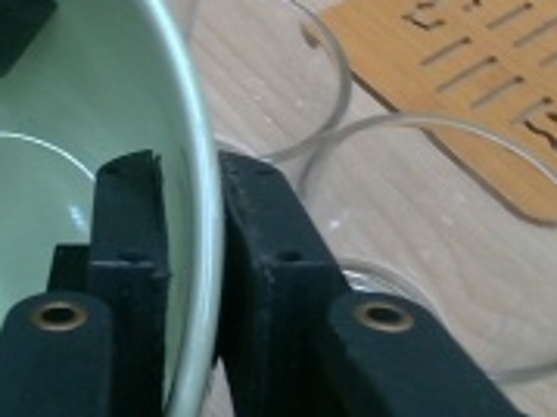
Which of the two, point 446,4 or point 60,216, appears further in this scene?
point 446,4

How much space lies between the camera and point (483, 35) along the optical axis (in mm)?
348

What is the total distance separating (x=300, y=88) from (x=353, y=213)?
0.210ft

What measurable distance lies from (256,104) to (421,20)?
0.138 meters

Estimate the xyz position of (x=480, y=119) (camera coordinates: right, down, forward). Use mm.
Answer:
(85, -39, 317)

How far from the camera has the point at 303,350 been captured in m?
0.078

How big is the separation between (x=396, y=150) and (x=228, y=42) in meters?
0.067

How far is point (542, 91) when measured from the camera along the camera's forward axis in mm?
333

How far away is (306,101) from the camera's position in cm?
22.2

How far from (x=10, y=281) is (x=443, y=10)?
0.882ft

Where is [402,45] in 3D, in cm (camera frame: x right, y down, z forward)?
(5.6, -7.7, 33.4)

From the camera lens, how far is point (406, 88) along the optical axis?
12.50 inches

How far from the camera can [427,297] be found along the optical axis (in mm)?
261

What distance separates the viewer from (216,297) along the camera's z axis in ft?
0.259

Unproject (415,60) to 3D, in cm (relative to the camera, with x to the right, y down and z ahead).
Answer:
(6.1, -6.9, 32.9)

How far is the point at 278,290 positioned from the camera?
0.076m

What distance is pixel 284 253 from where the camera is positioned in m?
0.078

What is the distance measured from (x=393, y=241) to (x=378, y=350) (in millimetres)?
205

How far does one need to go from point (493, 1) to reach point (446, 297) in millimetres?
175
